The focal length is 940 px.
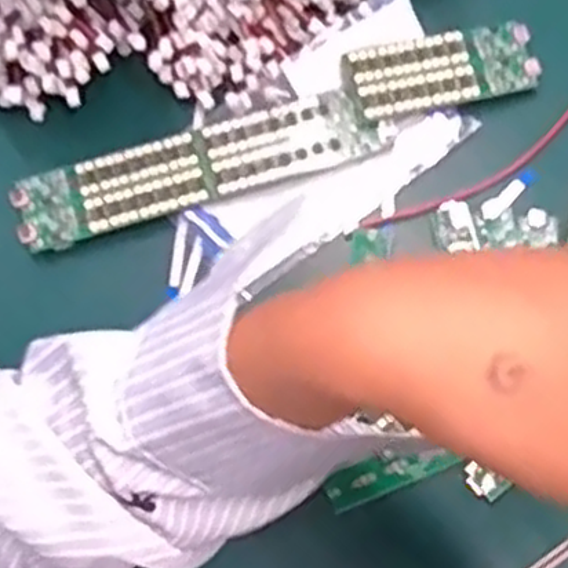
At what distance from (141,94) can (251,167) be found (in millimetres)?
62

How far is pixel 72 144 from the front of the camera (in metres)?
0.451

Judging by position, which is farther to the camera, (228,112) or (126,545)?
(228,112)

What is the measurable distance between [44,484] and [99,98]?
203mm

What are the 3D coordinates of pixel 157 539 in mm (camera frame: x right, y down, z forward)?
(-40, 82, 301)

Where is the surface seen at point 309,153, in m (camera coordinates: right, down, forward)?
(0.012, -0.057, 0.427)

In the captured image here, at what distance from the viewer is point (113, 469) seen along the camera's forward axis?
0.283 metres

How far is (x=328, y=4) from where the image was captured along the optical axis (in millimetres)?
439

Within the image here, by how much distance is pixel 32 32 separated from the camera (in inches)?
16.75

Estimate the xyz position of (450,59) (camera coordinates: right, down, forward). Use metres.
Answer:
(0.076, -0.100, 0.428)

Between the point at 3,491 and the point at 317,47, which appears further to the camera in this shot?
the point at 317,47

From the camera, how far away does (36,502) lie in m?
0.294

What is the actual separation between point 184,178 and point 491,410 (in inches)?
10.61

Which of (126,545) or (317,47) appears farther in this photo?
(317,47)

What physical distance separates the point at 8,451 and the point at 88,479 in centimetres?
2.6

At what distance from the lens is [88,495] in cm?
29.5

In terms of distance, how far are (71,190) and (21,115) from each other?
1.94 inches

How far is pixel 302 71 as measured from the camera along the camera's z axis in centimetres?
43.6

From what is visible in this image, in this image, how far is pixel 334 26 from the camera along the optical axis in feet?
1.428

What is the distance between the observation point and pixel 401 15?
0.433 metres
